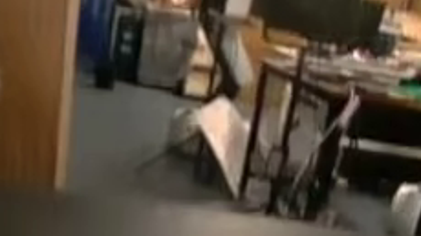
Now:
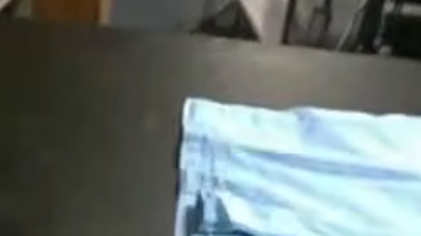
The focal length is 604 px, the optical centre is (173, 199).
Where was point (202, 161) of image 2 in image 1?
out of view
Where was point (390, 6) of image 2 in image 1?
[346, 141]
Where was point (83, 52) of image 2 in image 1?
[22, 219]
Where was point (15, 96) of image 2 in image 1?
out of view
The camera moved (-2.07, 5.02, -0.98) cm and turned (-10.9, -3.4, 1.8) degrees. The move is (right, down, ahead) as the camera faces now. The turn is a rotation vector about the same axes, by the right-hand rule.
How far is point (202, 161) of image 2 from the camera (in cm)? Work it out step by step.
In image 1: out of view, so can't triangulate
Depth: about 35.4 cm
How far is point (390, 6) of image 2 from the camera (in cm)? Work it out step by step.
In image 1: (346, 141)
Lens distortion: small
With the camera's turn undone = (346, 141) rotated by (10.9, 3.4, -1.8) degrees = (389, 13)
Shift in y = 13 - 6 = 7 px, too small to triangulate
Depth: about 376.5 cm
